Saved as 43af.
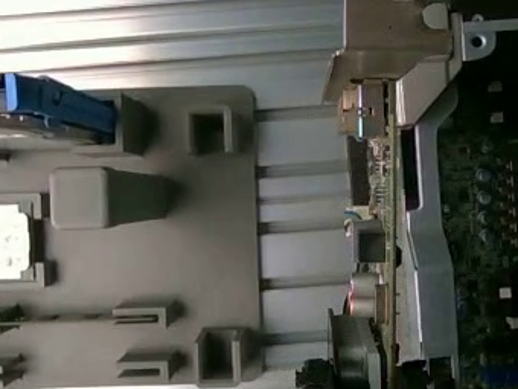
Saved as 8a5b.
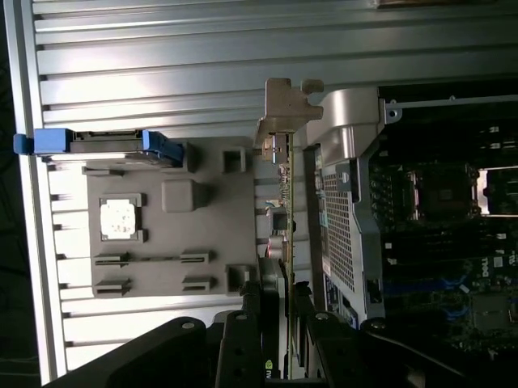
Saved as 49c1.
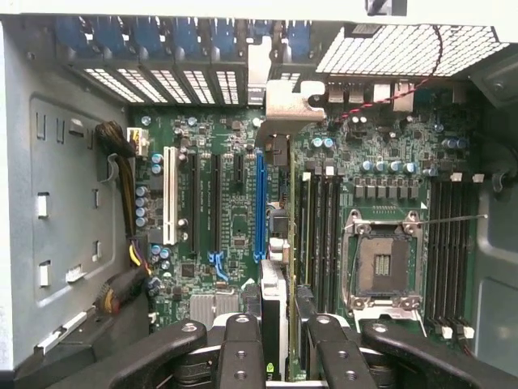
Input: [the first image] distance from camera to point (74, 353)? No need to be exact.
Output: Around 44 centimetres.
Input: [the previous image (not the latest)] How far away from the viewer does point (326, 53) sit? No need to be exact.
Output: Around 42 centimetres.
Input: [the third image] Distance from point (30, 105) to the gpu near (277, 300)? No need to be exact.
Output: Around 16 centimetres.
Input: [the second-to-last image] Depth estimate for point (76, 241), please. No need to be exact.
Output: Around 43 centimetres.
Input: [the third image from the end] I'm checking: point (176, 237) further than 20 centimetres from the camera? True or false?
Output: True.
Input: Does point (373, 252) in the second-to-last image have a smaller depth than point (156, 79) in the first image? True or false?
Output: True.
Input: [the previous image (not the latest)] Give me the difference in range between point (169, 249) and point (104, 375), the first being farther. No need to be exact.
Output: Around 35 centimetres.
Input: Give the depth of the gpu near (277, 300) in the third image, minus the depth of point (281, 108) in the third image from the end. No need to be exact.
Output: -30 centimetres.
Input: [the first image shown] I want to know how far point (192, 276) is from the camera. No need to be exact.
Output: Around 43 centimetres.
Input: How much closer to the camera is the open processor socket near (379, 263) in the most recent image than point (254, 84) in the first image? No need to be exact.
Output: 13 centimetres.
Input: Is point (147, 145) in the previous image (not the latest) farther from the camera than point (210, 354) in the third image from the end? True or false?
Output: False.
